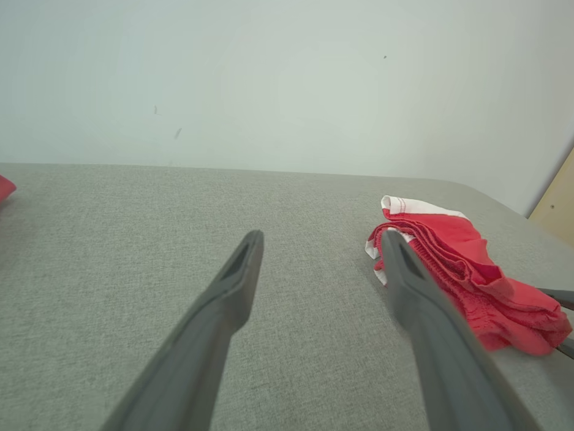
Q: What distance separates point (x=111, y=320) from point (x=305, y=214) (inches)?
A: approx. 9 in
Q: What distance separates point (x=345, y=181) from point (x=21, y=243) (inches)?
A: approx. 15 in
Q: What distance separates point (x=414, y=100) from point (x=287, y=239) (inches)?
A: approx. 21 in
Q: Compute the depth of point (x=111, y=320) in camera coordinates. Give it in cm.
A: approx. 20 cm
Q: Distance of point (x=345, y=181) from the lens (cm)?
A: approx. 47 cm
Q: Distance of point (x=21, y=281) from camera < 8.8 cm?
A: no
